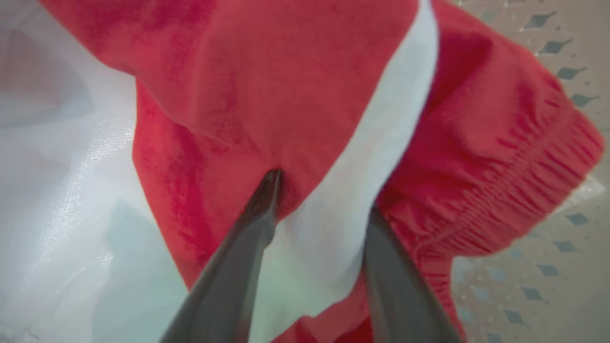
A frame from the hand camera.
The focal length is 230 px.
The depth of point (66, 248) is 11.0cm.
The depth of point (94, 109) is 10.8cm.
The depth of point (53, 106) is 9.6cm.
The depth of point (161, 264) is 12.4cm.
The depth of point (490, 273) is 11.4cm.
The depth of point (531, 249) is 10.7cm.
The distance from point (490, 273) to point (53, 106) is 22.0cm.
